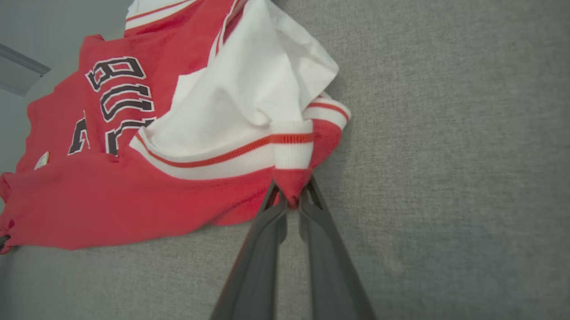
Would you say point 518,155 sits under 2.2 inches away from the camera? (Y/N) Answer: N
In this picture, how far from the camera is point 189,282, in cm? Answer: 13.5 centimetres
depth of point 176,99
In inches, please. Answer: 6.5 inches
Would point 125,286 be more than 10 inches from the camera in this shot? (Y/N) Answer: N
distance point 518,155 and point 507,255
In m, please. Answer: 0.042 metres
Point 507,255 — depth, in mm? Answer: 84 millimetres
